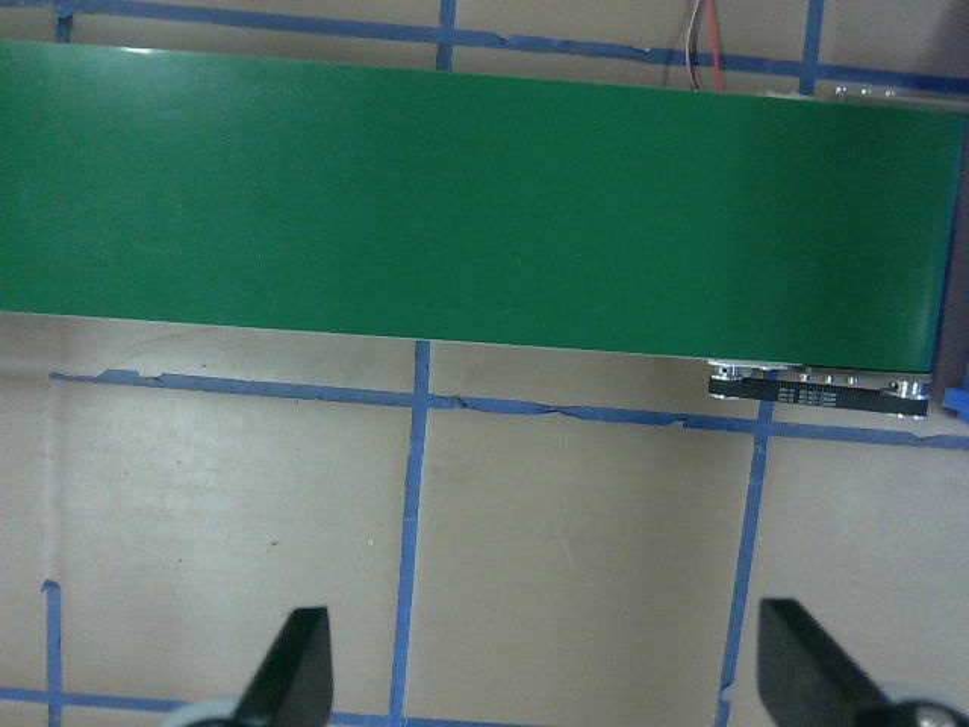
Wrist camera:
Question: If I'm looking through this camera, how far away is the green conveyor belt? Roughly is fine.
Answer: 15 inches.

